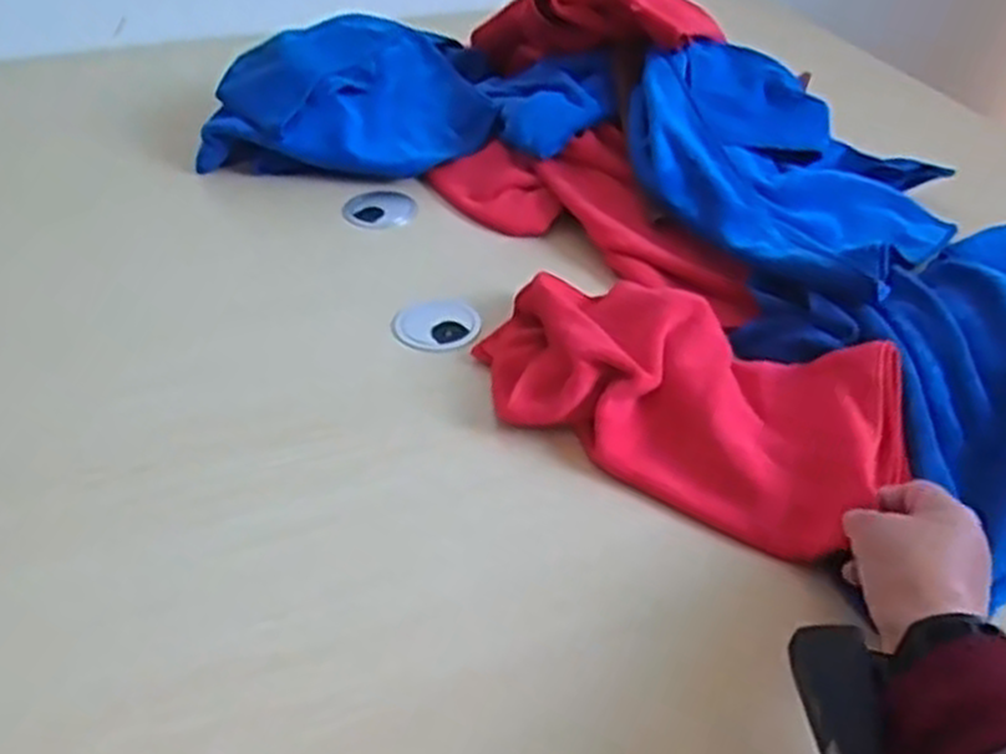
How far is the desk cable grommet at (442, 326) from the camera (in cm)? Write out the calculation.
Edge pixels: (392, 331), (481, 321)
Real size ≈ 7.1 cm
Size in the image = √((481 − 392)² + (331 − 321)²) = 90 px
Focal length ≈ 940 px
Depth = focal length × real size ÷ size in the image = 940 × 7.1 ÷ 90 = 74.2 cm
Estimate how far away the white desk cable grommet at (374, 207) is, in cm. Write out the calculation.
Edge pixels: (342, 208), (416, 208)
Real size ≈ 6.9 cm
Size in the image = 416 − 342 = 74 px
Depth = focal length × real size ÷ size in the image = 940 × 6.9 ÷ 74 = 87.6 cm
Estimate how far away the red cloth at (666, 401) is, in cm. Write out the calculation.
Edge pixels: (474, 354), (908, 465)
Real size ≈ 30.6 cm
Size in the image = √((908 − 474)² + (465 − 354)²) = 448 px
Depth = focal length × real size ÷ size in the image = 940 × 30.6 ÷ 448 = 64.2 cm
